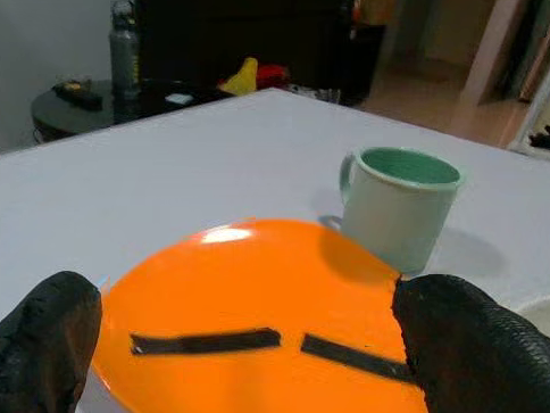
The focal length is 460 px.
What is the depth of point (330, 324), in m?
0.31
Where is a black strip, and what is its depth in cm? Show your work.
Location: (260, 338)
Endpoints: (134, 346), (280, 338)
Size in pixels = sqrt((280 - 134)^2 + (346 - 338)^2) = 146 px
Actual size ≈ 9.2 cm
Depth = focal length * actual size / size in pixels = 460 * 9.2 / 146 = 29.0 cm
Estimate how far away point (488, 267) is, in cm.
38.7
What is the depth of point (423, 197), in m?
0.33
